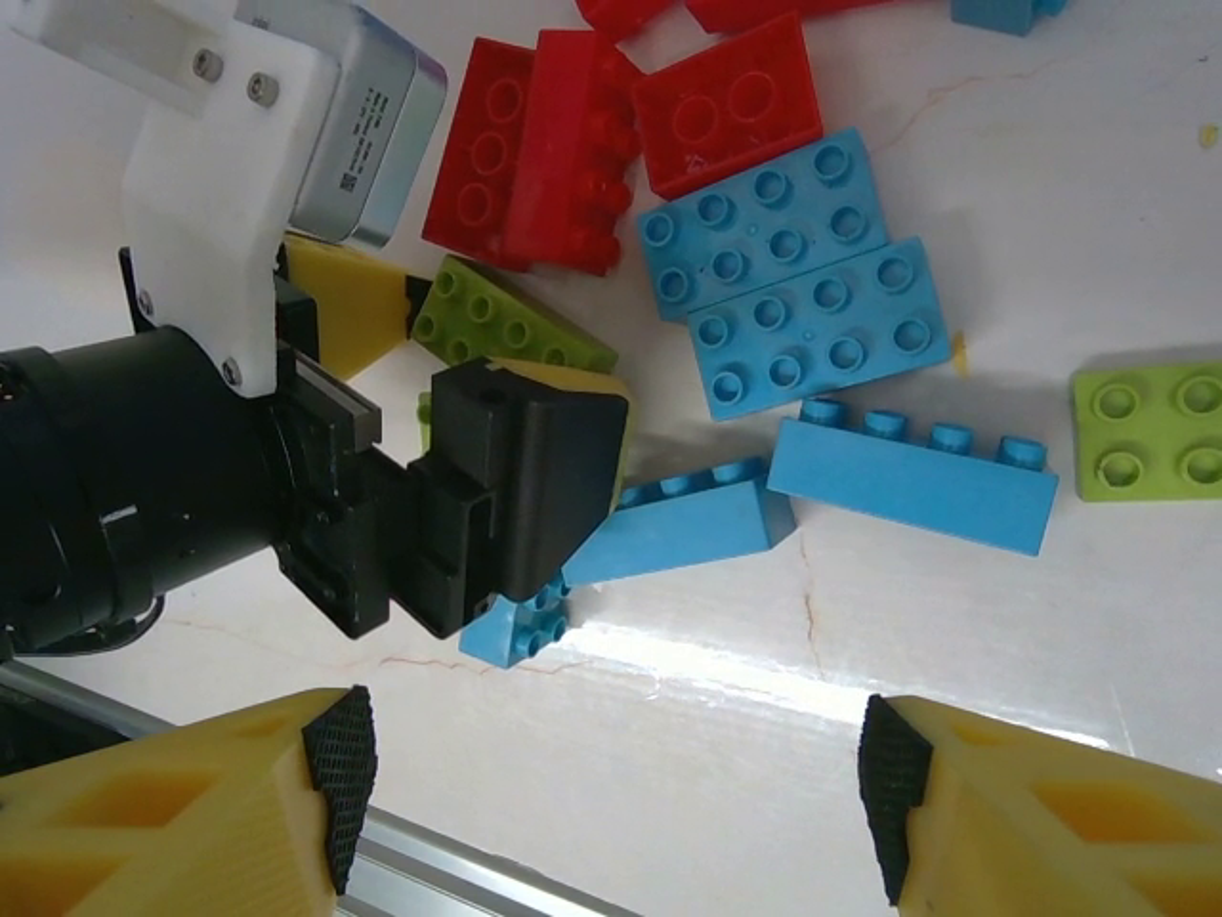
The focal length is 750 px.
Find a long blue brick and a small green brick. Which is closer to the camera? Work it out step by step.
Long blue brick: at (804, 211), depth: about 19.5 cm
Small green brick: at (1148, 421), depth: about 17.4 cm
Compare the depths: 17.4 < 19.5
Closer to the camera: small green brick
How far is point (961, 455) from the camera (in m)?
0.174
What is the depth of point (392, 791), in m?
0.303
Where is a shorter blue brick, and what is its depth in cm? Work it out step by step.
Location: (930, 486)
Opposite edges: (781, 435), (1053, 503)
Apparent size = sqrt((1053 - 781)^2 + (503 - 435)^2) = 280 px
Actual size: about 6.3 cm
Distance from the camera = focal length * actual size / apparent size = 750 * 6.3 / 280 = 16.9 cm
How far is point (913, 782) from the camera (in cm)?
7.9
